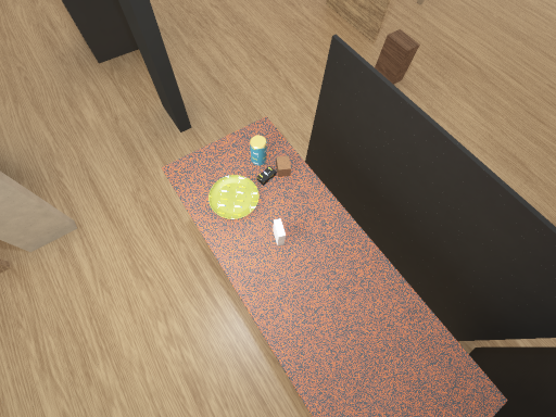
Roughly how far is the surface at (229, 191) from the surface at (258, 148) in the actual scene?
21 centimetres
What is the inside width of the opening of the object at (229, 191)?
19 centimetres
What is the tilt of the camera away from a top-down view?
26°
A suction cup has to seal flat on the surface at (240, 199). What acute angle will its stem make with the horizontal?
90°
